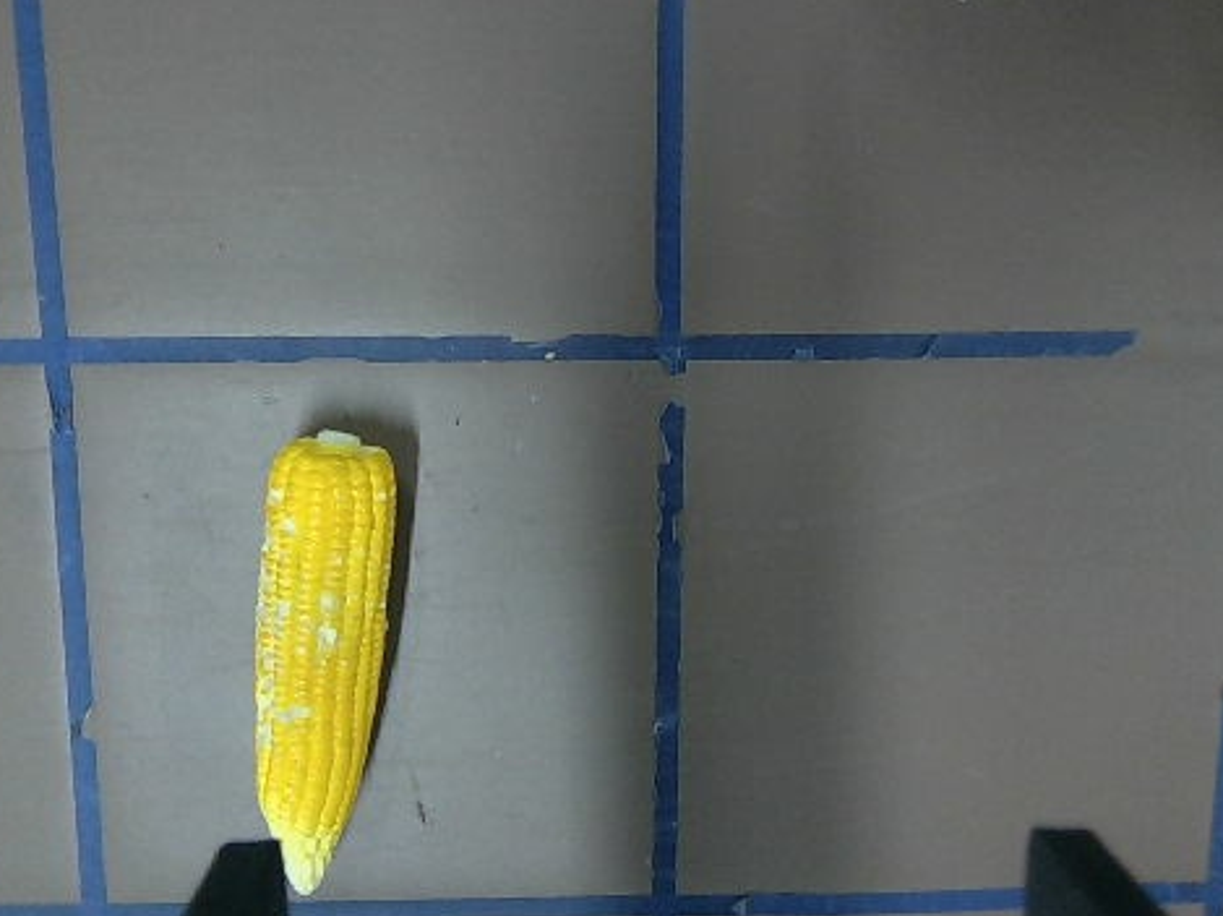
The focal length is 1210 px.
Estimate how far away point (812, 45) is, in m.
0.46
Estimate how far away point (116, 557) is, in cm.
48.3
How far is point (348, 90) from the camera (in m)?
0.45
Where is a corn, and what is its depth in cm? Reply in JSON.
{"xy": [322, 606], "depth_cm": 43.7}
